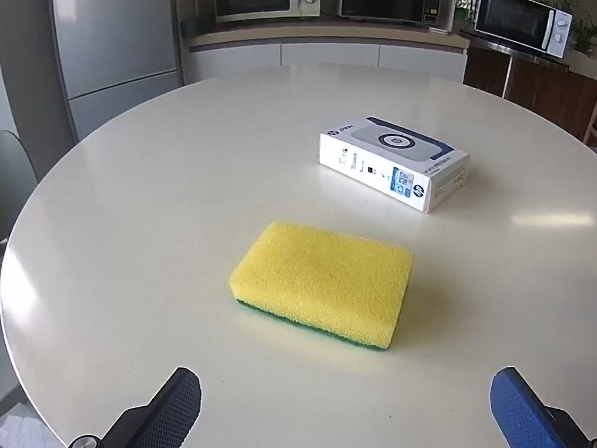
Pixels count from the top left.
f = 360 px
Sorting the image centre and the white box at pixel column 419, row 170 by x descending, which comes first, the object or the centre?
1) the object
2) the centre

1

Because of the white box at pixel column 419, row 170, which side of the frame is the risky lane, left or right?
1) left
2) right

2

